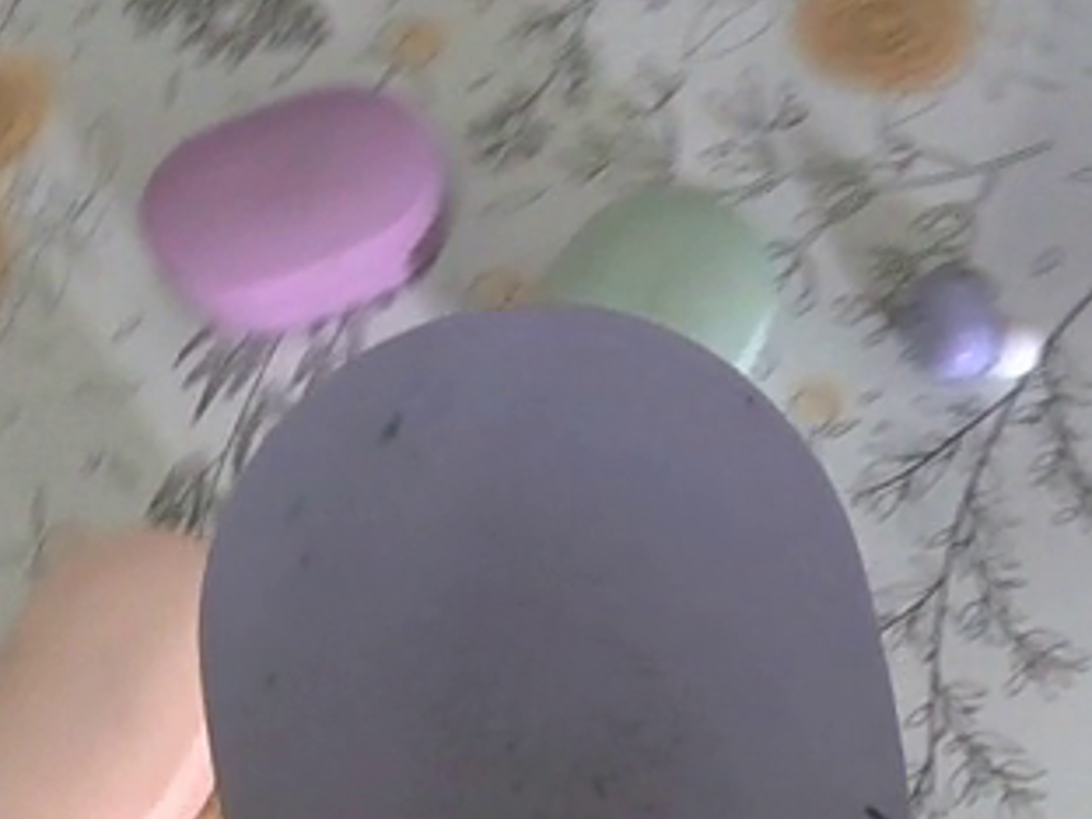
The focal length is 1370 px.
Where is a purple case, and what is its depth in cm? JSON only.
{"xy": [295, 211], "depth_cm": 26.0}
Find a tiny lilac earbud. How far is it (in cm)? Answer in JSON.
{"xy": [957, 327], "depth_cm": 25.8}
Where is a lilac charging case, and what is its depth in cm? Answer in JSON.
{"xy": [565, 799], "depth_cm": 7.6}
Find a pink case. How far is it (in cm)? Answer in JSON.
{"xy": [89, 701], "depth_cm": 22.5}
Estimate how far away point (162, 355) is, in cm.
28.0
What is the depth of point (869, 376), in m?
0.269
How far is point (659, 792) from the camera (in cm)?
7.6
